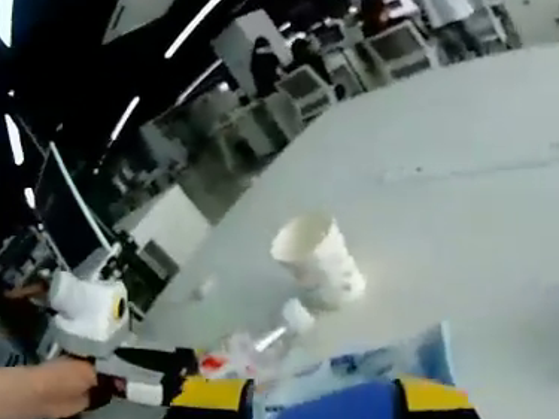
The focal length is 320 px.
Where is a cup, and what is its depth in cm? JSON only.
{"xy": [339, 287], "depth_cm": 29.7}
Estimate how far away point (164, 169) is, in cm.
437.5
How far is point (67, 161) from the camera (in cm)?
345.7
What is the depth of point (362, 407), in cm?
20.8
